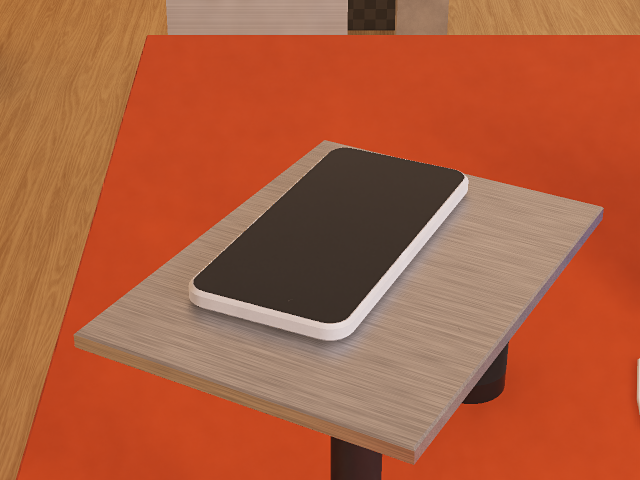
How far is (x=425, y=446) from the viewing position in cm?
47.1

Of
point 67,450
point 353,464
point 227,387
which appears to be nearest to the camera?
point 227,387

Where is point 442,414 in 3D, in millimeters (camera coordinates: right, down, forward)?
(45, 64, 480)

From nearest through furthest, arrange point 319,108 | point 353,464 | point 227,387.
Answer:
point 227,387
point 353,464
point 319,108

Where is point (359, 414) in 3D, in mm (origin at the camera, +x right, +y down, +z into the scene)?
(14, 64, 479)

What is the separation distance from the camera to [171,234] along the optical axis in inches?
42.13

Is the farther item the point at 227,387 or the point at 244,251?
the point at 244,251

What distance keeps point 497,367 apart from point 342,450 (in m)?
0.277

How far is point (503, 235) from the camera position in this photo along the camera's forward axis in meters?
0.594

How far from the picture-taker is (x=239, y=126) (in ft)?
4.108

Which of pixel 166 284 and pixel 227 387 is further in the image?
pixel 166 284

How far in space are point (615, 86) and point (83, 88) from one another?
6.051 ft

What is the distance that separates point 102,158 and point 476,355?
2218 mm

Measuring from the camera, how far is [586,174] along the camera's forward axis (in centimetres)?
116.7

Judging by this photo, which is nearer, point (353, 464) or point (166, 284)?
point (166, 284)

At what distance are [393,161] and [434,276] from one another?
96 millimetres

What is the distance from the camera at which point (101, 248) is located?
3.445 feet

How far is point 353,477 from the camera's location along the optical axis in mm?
615

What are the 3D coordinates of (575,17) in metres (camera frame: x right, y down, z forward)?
(0.657, -0.572, 3.385)

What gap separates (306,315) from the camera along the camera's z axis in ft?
1.709

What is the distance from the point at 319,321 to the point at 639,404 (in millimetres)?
416

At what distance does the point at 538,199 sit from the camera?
2.049ft

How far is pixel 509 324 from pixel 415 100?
2.608ft
